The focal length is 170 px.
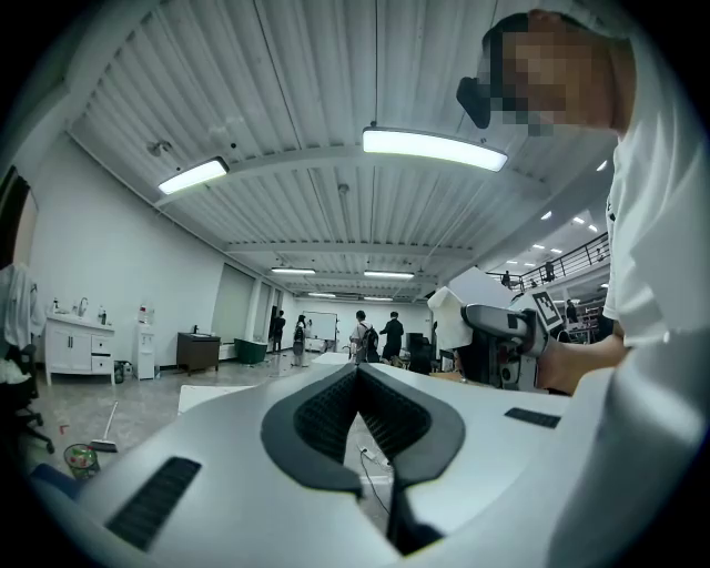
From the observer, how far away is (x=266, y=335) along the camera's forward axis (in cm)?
500.5

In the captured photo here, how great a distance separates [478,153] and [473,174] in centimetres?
39.6

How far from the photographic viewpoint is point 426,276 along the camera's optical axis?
4691 millimetres

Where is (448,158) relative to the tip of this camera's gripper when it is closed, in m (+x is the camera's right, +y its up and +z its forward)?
(0.742, 1.059, 0.951)

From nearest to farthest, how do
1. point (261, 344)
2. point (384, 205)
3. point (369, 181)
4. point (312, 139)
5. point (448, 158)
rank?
point (448, 158), point (312, 139), point (369, 181), point (384, 205), point (261, 344)

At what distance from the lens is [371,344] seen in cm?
313.8

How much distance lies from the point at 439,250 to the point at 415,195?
5.118 feet

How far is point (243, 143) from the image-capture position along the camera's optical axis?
1239 mm

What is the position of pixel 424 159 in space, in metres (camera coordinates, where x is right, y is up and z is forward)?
(0.625, 1.125, 1.256)

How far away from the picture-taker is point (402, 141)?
3.274 ft

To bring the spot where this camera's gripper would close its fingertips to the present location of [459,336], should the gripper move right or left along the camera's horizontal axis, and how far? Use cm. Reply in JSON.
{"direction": "right", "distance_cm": 13.5}

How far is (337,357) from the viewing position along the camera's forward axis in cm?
378.0

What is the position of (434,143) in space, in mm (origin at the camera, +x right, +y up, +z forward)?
(590, 1044, 972)

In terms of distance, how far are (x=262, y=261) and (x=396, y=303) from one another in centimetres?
440.0

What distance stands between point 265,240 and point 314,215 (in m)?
1.533

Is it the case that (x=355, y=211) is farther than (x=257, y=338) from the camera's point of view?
No

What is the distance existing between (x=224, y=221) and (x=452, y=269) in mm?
5218

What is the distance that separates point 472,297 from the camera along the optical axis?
4.415 metres

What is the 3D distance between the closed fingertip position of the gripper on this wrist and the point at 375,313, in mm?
5405

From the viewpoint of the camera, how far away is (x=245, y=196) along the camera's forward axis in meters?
2.033

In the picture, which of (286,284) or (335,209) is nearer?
(335,209)

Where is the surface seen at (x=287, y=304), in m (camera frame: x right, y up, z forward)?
(-2.338, -0.760, 5.523)

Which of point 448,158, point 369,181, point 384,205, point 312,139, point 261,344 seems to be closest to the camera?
point 448,158

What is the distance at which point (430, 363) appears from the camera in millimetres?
3180

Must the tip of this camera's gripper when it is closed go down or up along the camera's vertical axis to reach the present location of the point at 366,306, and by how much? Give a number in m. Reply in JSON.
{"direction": "down", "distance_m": 0.743}

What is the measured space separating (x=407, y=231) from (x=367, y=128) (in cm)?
200.7

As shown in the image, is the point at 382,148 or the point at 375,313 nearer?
the point at 382,148
